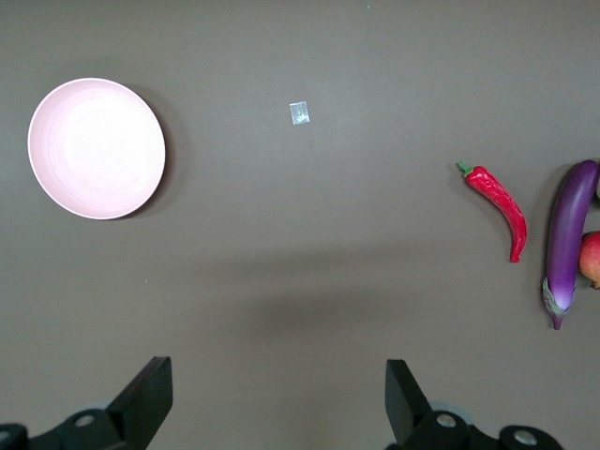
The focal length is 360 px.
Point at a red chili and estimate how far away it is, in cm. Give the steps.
Location: (501, 199)
Endpoints: (476, 166), (523, 249)
Size in the image = √((523 - 476)² + (249 - 166)²) = 95 px
True size ≈ 14.4 cm
Distance = focal length · true size / size in the image = 360 · 14.4 / 95 = 54.6 cm
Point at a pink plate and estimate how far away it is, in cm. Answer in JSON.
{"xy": [97, 148], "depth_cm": 53.3}
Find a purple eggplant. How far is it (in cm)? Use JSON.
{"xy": [568, 240], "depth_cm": 51.0}
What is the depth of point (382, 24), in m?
0.505
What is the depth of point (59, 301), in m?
0.575
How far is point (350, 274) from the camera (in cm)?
55.7
